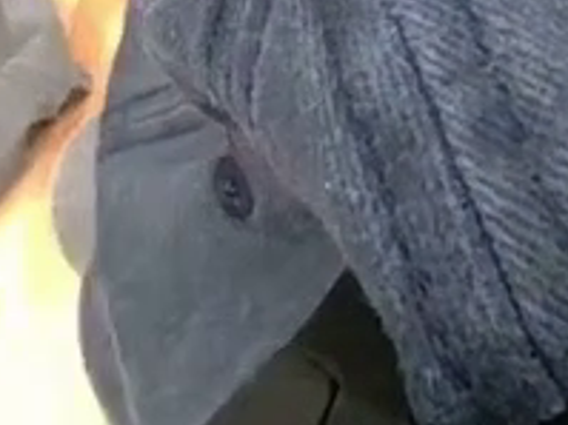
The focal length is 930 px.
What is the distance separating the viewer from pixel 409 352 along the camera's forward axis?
0.249 ft

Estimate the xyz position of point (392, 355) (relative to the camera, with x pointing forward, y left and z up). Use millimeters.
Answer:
(75, -9, -11)

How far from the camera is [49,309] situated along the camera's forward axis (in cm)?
55.9

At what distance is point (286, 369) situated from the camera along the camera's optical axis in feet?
0.236

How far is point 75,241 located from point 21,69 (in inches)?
4.44

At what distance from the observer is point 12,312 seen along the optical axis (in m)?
0.572

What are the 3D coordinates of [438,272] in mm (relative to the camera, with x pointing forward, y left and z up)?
(80, -13, -5)

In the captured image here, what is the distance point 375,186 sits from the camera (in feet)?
0.275

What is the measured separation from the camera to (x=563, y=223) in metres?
0.078

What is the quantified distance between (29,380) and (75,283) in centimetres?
5.8

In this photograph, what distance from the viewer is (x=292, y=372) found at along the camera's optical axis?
0.234ft

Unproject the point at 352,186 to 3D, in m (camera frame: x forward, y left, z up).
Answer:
(0.085, -0.006, 0.002)

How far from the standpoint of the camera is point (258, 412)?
0.066 metres

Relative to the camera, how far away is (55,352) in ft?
1.789
